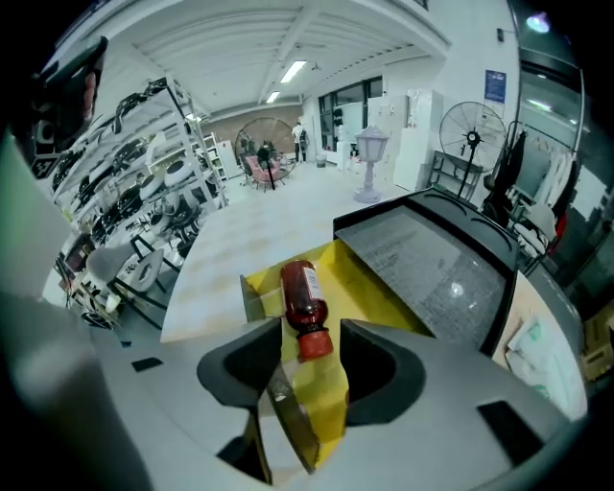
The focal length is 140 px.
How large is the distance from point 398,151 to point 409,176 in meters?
0.524

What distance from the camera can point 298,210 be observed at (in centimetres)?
37.3

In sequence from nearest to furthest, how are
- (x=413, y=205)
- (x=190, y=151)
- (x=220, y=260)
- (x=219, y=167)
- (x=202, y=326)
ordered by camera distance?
(x=202, y=326) → (x=413, y=205) → (x=220, y=260) → (x=190, y=151) → (x=219, y=167)

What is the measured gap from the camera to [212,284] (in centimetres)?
22.4

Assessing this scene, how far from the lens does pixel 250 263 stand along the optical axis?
0.254 metres

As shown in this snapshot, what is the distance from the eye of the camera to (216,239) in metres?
0.328

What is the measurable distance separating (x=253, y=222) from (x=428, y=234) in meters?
0.369

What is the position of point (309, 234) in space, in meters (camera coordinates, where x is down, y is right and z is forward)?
(-0.029, -0.003, 0.296)

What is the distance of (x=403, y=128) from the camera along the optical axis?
179.3cm

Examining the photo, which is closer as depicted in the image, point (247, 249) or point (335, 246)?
point (335, 246)

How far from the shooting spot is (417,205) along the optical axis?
196 mm

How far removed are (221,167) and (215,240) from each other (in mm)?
6187

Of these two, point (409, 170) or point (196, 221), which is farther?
point (409, 170)

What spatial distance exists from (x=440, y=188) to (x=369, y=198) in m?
2.330

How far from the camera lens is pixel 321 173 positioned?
14.068ft

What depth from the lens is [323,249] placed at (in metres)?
0.196

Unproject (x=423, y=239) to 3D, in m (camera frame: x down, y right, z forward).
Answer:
(-0.012, 0.148, 0.163)
